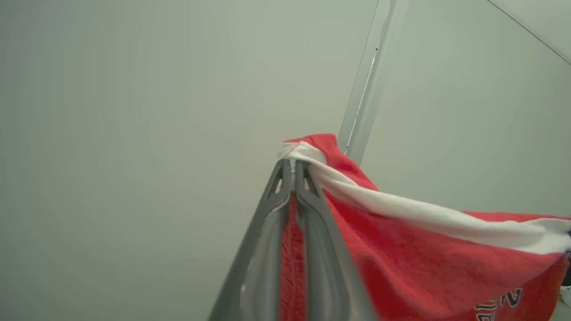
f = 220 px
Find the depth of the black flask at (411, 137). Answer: Not in view
How far does the pale wall at (134, 112) lie from the point of view of this shot? Answer: 36.0 cm
